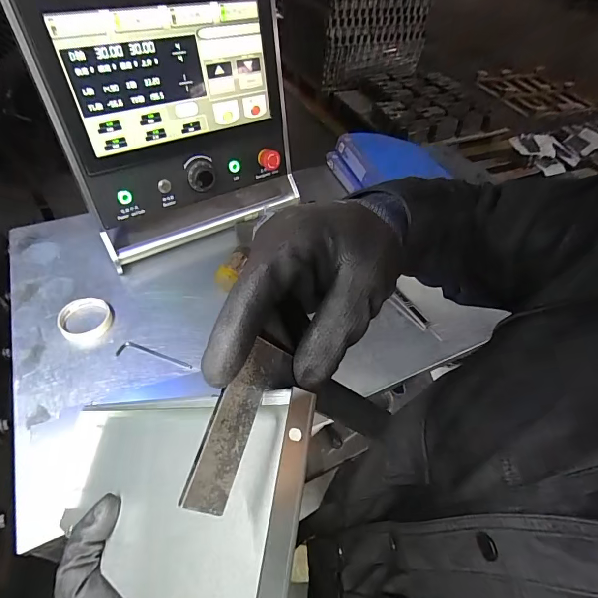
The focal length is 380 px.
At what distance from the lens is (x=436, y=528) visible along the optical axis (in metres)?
0.27

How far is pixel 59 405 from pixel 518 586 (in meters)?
0.61

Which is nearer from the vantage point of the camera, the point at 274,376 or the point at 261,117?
the point at 274,376

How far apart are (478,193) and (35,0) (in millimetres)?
653

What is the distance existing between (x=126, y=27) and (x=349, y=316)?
0.66 meters

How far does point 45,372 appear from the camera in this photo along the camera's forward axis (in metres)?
0.62

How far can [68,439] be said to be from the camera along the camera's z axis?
1.817 feet

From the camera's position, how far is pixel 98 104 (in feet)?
2.03

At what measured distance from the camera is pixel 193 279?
0.79m

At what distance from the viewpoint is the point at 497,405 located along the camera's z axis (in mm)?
288

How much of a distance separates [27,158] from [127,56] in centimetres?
102.0

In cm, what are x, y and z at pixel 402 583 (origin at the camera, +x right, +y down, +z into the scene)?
(8.3, 22.8, 30.8)

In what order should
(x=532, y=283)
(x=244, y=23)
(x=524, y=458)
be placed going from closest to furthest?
(x=524, y=458) → (x=532, y=283) → (x=244, y=23)

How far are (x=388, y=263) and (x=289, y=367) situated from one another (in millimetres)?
81

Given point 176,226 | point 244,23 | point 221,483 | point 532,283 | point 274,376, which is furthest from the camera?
point 176,226

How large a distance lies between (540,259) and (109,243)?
27.41 inches

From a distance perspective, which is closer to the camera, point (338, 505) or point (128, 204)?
point (338, 505)

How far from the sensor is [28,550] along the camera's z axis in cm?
46.5

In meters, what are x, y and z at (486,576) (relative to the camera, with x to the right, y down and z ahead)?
(0.114, 0.169, 0.234)

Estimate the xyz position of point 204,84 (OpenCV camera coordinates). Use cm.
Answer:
(-17.2, -39.1, 69.9)

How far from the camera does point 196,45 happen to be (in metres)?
0.67

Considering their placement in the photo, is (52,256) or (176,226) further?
(176,226)
